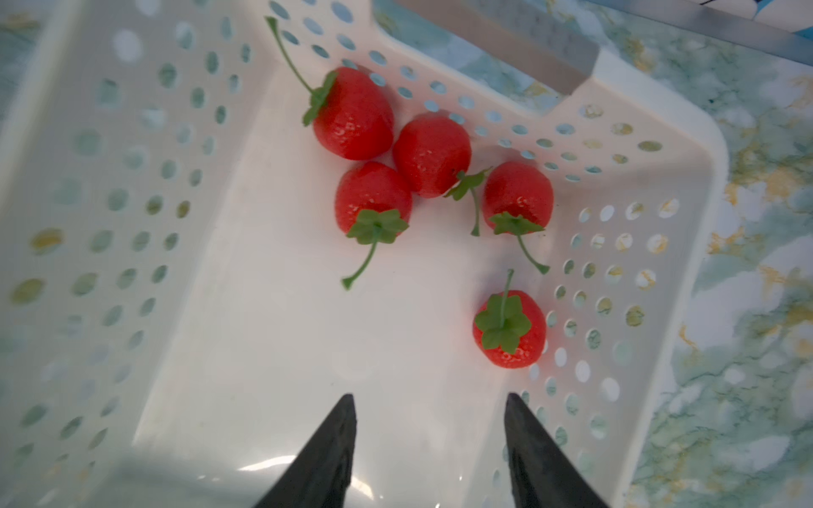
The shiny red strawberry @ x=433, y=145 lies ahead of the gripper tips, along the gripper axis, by 0.084 m.
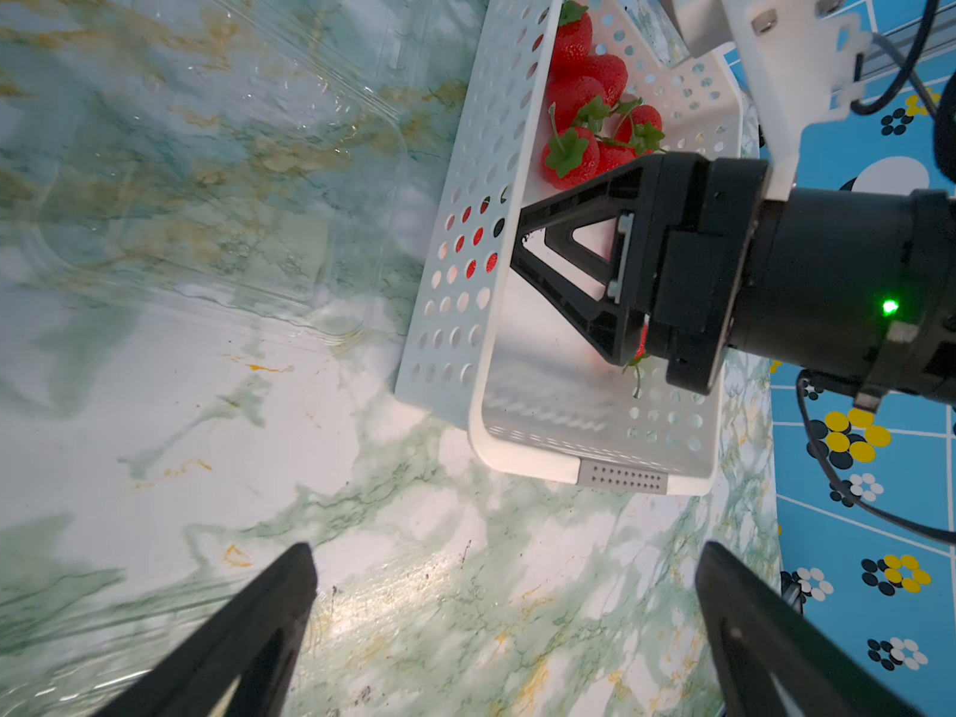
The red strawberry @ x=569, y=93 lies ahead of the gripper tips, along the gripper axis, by 0.249 m.
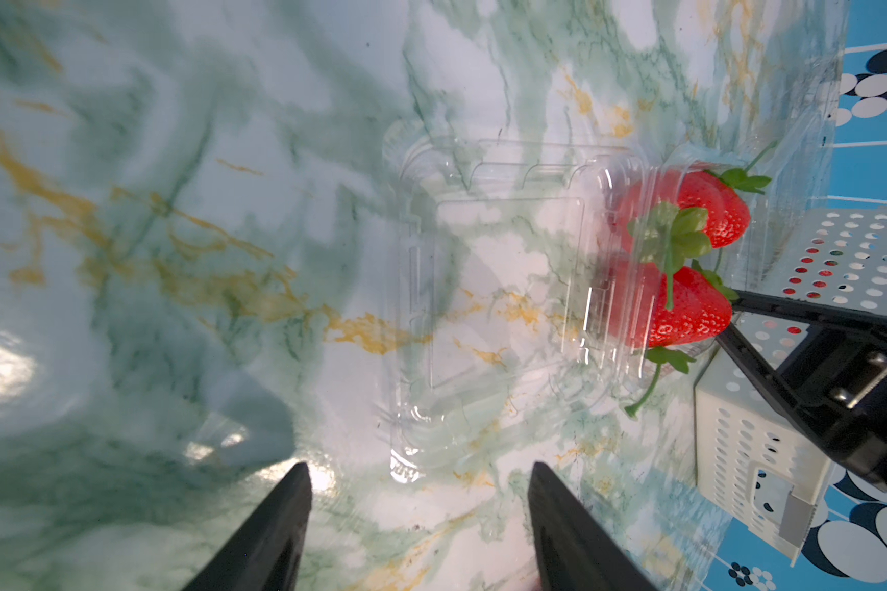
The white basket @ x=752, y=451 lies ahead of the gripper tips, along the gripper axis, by 0.137 m.
